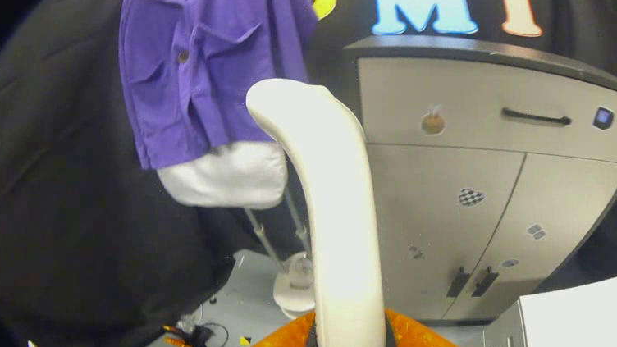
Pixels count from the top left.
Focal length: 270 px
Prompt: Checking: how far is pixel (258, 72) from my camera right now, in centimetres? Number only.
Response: 36.0

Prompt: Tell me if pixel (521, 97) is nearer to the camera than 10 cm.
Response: No.

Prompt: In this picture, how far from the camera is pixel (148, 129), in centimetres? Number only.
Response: 44.1

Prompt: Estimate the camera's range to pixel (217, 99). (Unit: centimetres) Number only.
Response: 38.4

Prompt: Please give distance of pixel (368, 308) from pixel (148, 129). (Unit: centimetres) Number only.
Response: 50.5

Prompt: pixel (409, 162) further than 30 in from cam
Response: No.

